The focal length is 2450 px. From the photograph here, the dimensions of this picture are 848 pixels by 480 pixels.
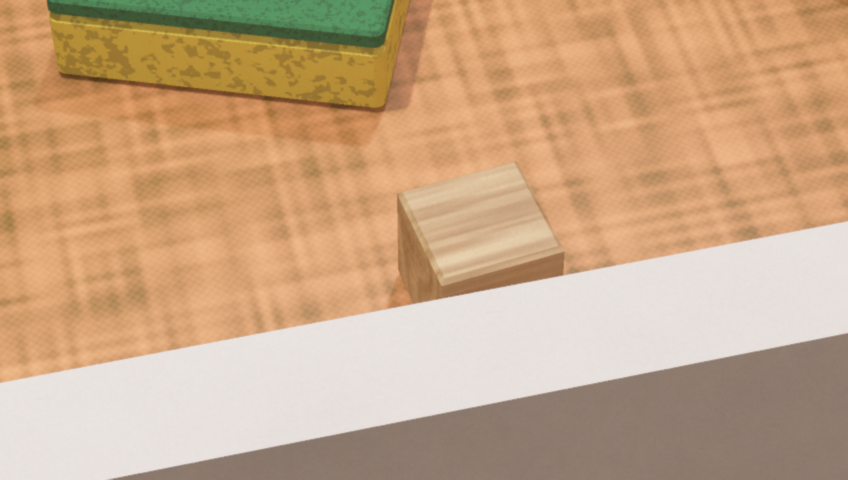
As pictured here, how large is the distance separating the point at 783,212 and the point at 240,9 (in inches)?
5.72

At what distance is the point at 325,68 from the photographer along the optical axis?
2.043 feet

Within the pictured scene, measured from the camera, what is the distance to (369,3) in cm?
61.8

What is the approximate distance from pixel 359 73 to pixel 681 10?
0.310ft

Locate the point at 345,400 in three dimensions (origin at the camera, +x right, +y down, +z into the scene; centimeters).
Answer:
(-1.1, 2.2, 34.2)

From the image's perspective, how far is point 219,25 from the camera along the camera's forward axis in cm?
61.7

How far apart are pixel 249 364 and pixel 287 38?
279 millimetres

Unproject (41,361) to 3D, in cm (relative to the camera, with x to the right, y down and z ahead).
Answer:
(-9.1, 2.9, 57.9)

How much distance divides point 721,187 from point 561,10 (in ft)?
0.245

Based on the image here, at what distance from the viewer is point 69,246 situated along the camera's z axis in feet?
1.978

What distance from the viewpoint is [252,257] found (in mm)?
600

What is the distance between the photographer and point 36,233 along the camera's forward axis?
0.606m

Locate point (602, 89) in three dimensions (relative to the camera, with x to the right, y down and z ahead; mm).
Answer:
(47, -39, 638)

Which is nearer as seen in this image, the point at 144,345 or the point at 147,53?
the point at 144,345

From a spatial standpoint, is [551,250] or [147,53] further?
[147,53]

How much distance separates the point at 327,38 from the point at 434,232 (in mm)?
74

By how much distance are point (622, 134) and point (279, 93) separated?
89mm

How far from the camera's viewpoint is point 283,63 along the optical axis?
24.56 inches

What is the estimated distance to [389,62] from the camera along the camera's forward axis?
0.630m

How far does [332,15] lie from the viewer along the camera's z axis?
615 millimetres
